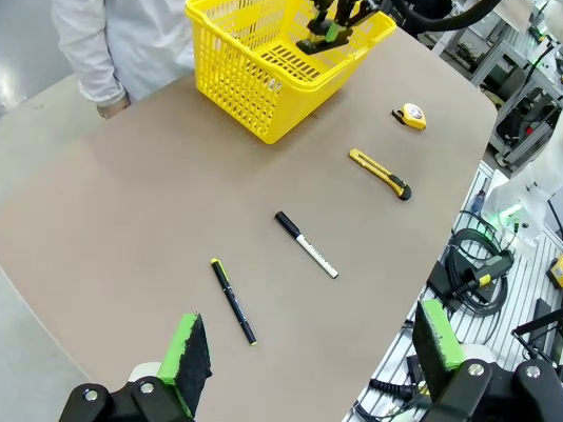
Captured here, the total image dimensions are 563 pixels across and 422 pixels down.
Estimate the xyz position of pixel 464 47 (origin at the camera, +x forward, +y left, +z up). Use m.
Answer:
(3.130, -1.744, 1.573)

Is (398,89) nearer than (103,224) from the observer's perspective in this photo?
No

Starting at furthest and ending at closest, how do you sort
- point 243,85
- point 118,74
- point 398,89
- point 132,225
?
point 398,89
point 118,74
point 243,85
point 132,225

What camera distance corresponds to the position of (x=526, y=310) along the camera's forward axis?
859 millimetres

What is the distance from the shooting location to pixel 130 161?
583 millimetres

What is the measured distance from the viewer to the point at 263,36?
772 mm

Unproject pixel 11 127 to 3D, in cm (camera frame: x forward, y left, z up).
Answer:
(155.5, 136.7, 42.2)

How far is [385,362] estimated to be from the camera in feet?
2.286

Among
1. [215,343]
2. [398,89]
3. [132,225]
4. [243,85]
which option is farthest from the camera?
[398,89]

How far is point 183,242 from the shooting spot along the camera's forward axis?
547 millimetres

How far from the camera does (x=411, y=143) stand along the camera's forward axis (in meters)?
0.803

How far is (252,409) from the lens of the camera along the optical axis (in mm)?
458

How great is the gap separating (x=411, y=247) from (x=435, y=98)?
48.5 centimetres

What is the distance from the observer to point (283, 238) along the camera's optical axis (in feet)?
1.964

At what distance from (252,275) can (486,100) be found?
3.074ft

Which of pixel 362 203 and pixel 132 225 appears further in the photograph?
pixel 362 203

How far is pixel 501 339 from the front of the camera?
0.800m

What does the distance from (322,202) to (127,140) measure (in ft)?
1.152

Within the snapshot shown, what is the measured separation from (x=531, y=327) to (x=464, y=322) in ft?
0.559

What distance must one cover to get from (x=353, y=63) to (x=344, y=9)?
0.140m

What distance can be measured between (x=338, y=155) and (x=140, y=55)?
0.476 m

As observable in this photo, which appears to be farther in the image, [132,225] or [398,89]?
[398,89]

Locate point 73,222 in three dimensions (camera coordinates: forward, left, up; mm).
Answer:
(508, 309, -17)
